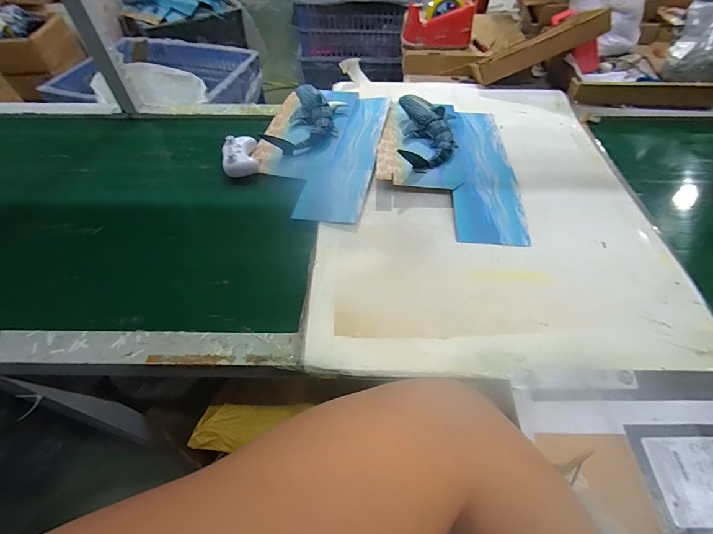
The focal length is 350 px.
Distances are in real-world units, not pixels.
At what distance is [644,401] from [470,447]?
35.6cm

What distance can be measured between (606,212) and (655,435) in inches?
15.99

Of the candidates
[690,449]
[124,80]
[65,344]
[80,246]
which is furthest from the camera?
[124,80]

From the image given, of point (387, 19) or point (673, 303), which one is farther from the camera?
point (387, 19)

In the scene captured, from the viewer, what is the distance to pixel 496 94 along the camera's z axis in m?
0.947

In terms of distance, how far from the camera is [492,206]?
2.160ft

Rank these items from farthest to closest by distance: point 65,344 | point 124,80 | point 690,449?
point 124,80, point 65,344, point 690,449

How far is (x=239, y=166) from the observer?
0.742 meters

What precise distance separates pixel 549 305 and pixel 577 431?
0.183m

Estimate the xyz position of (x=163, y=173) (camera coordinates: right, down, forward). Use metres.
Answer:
(-0.429, -0.207, 0.785)

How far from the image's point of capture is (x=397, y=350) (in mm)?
493

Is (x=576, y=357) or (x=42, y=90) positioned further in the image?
(x=42, y=90)

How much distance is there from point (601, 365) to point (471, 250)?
0.253m

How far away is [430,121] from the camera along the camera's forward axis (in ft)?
2.540

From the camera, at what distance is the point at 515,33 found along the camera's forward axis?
118.6 centimetres

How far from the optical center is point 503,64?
0.934m

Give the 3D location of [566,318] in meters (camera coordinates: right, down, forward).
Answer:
(0.320, 0.079, 0.536)

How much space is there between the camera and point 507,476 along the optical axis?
252 millimetres

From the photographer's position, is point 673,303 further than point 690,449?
Yes

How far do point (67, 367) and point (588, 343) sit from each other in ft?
2.445

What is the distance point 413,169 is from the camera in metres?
0.717

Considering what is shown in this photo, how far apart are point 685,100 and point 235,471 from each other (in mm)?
1299

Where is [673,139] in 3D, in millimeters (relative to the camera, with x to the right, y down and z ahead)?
(986, -398, 1097)
